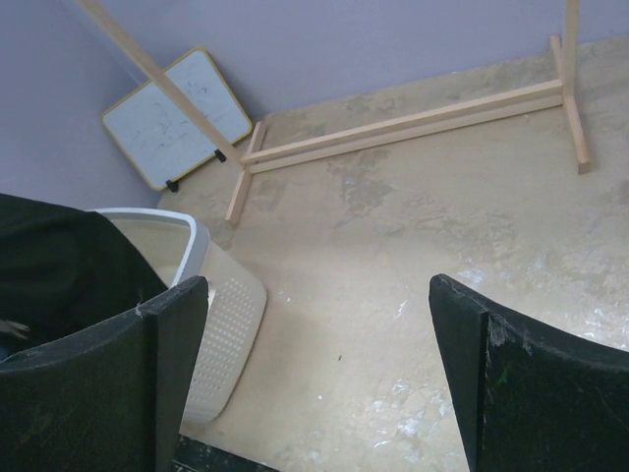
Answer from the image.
The z-distance from the camera to point [54, 256] is 41.3 centimetres.
From the viewpoint of this photo, point [500, 89] is 64.2 centimetres away.
Point [64, 94] is at a depth of 82.2 centimetres.
